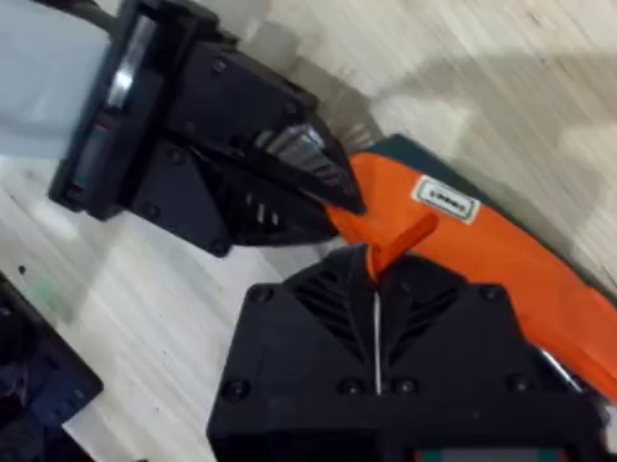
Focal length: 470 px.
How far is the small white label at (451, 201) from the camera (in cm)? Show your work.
Actual size ≈ 3.7 cm
Opposite edges: (416, 185), (476, 213)
Apparent size = √((476 − 416)² + (213 − 185)²) = 66 px
Depth = focal length × actual size ÷ apparent size = 470 × 3.7 ÷ 66 = 26.3 cm
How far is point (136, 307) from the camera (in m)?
0.374
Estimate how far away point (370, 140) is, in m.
0.310
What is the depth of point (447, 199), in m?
0.268
